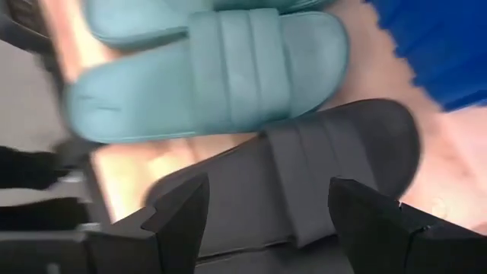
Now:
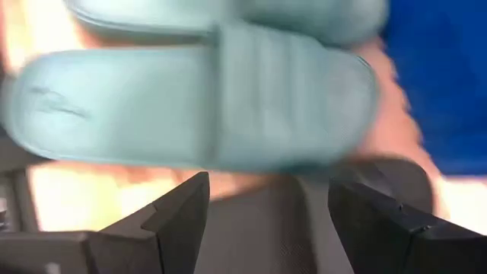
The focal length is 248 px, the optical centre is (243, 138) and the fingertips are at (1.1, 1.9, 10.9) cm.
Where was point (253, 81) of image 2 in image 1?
[219, 57]
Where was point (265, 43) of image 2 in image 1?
[225, 24]
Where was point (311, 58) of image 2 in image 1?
[270, 25]
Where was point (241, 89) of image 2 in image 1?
[209, 65]
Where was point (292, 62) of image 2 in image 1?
[252, 33]
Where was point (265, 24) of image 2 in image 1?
[231, 9]
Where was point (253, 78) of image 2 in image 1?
[218, 54]
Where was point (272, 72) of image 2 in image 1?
[235, 46]
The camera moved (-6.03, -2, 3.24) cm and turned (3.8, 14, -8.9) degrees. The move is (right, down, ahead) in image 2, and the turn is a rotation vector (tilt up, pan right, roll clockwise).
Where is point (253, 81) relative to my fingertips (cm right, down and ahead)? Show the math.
In image 1: (219, 57)
Lens distortion: small
With the camera's turn undone = (219, 57) rotated by (-3.8, -14, 8.9) degrees = (169, 64)
Shift in x = 169 - 253 = -84 px
Pixels from centre = 169 - 243 = -74 px
Depth = (focal length * move right - pixels from centre * move ahead) / shift = (248 * (-6.03) - (-74) * 3.24) / (-84) = (-1495.44 - (-239.76)) / (-84) = -1255.68 / (-84) = 14.9 cm
Right of the camera = (x - centre x) * depth / focal length = (253 - 243) * 14.9 / 248 = 0.6 cm
Down from the camera = (y - centre y) * depth / focal length = (81 - 138) * 14.9 / 248 = -3.4 cm
From the fingertips = (right, down, depth) - fingertips = (0.6, -3.4, 14.9) - (1.1, 1.9, 10.9) = (-0.5, -5.3, 4.0) cm
Between the fingers? no
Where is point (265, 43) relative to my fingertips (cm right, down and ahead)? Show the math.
In image 1: (225, 24)
Lens distortion: small
With the camera's turn undone = (225, 24) rotated by (-3.8, -14, 8.9) degrees = (181, 33)
Shift in x = 181 - 265 = -84 px
Pixels from centre = 181 - 243 = -62 px
Depth = (focal length * move right - pixels from centre * move ahead) / shift = (248 * (-6.03) - (-62) * 3.24) / (-84) = (-1495.44 - (-200.88)) / (-84) = -1294.56 / (-84) = 15.4 cm
Right of the camera = (x - centre x) * depth / focal length = (265 - 243) * 15.4 / 248 = 1.4 cm
Down from the camera = (y - centre y) * depth / focal length = (43 - 138) * 15.4 / 248 = -5.9 cm
From the fingertips = (right, down, depth) - fingertips = (1.4, -5.9, 15.4) - (1.1, 1.9, 10.9) = (0.3, -7.8, 4.5) cm
Between the fingers? no
